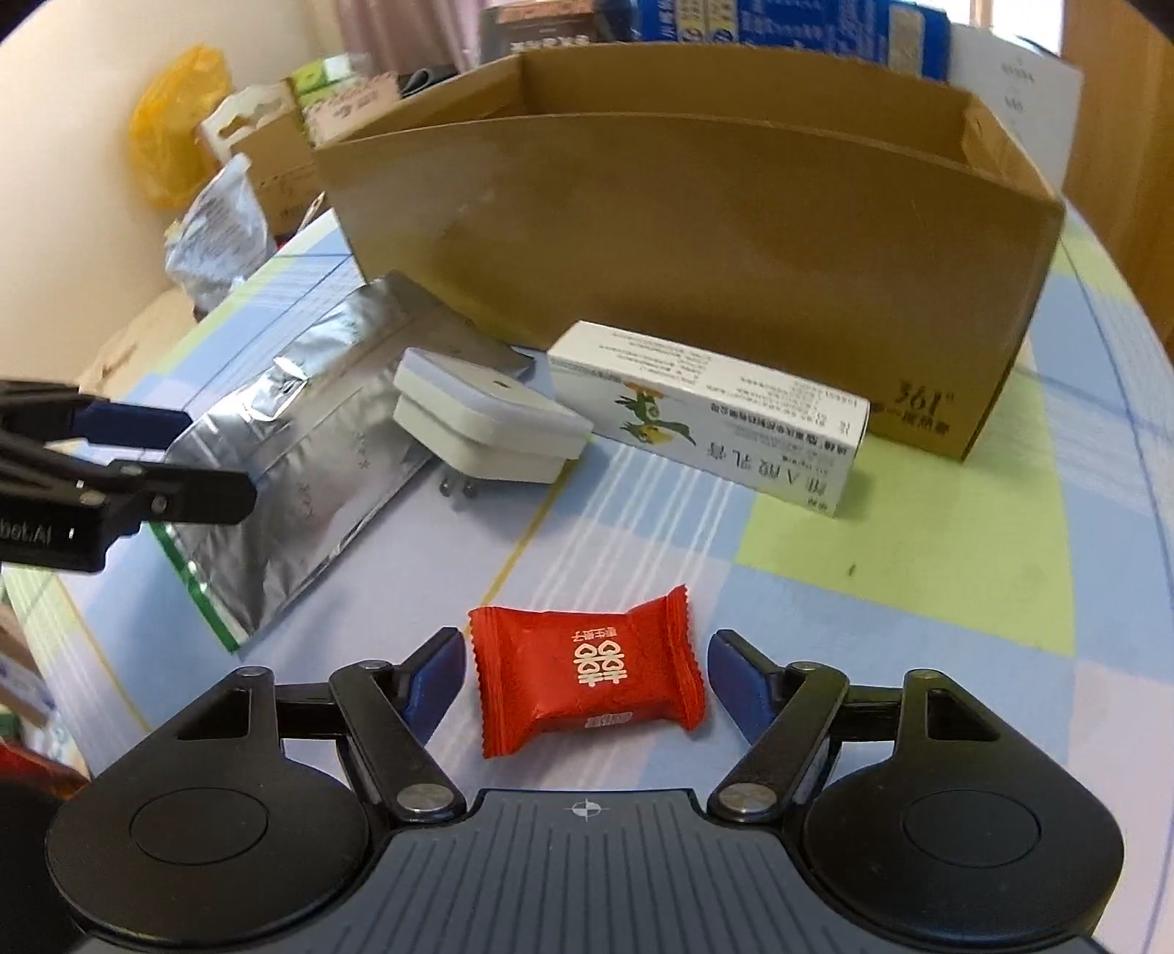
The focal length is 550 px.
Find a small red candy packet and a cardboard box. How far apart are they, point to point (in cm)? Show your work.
Small red candy packet: at (548, 671), depth ≈ 12.8 cm
Cardboard box: at (772, 432), depth ≈ 18.2 cm
Difference across the image ≈ 9.8 cm
Depth difference = 18.2 - 12.8 = 5.4 cm
Total distance = √(difference across the image² + depth difference²) = √(9.8² + 5.4²) = 11.2 cm
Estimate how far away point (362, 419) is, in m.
0.202
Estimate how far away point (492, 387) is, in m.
0.187
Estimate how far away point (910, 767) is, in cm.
5.7
